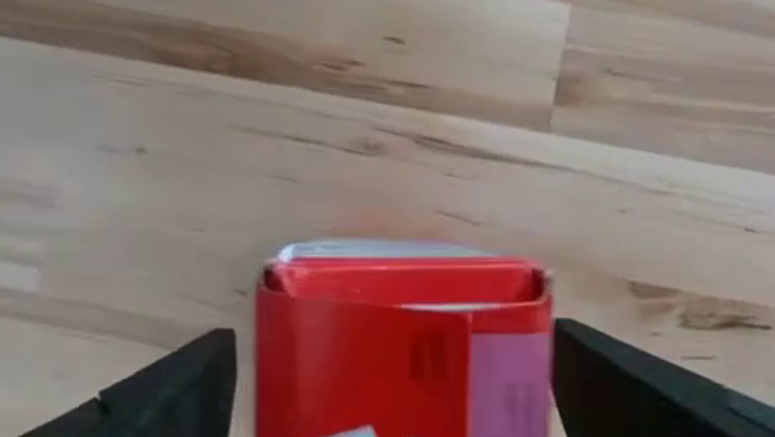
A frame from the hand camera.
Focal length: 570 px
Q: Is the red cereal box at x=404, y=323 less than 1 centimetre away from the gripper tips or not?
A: No.
